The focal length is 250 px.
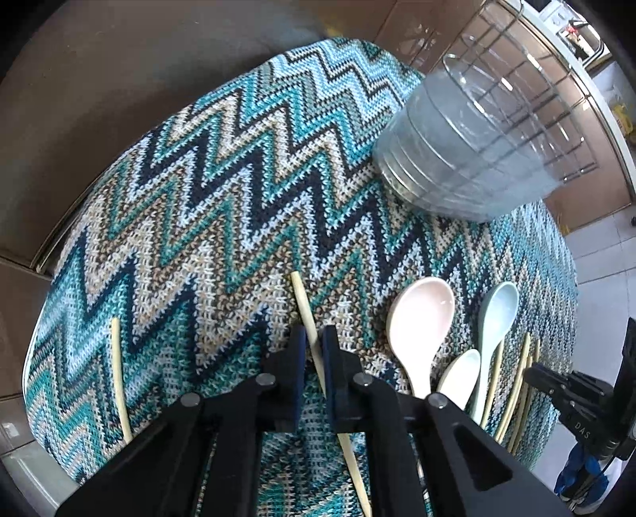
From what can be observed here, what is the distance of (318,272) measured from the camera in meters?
0.13

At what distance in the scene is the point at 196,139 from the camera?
0.430 ft

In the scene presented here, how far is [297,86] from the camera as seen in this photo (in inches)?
6.38

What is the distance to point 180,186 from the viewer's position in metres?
0.12

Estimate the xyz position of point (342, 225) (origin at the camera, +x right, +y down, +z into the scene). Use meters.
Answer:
(0.016, -0.025, 0.144)

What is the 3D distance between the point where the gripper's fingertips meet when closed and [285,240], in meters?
0.05

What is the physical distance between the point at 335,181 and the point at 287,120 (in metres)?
0.06

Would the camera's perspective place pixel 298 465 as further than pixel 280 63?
No

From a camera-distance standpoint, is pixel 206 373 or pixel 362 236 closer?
pixel 206 373

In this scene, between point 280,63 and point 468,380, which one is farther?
point 280,63

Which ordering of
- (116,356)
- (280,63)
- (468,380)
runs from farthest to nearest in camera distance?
1. (280,63)
2. (468,380)
3. (116,356)

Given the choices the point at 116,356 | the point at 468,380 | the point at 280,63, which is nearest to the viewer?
the point at 116,356

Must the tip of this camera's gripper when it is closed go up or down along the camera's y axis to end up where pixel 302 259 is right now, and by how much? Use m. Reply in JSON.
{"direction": "up", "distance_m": 0.039}

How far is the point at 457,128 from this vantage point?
3.57 inches

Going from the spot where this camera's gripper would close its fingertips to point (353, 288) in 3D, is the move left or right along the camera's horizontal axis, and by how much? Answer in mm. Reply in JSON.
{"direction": "right", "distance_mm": 22}

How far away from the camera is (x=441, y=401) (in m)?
0.07

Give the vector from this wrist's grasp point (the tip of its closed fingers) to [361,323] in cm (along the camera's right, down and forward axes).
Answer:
(2.6, -0.3, 0.3)

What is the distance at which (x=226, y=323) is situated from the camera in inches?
4.54

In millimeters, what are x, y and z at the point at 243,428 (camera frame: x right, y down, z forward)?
(-20, 45, 56)

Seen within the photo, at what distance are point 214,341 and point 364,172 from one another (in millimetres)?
141

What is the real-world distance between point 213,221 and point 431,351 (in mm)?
149

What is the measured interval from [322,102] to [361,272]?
14.1cm

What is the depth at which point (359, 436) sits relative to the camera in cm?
11.7

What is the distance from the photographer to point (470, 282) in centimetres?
16.5

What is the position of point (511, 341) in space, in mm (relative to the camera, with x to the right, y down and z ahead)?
(186, 69, 167)

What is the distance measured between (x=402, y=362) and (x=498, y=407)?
141 mm

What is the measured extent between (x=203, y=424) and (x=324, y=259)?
0.337ft
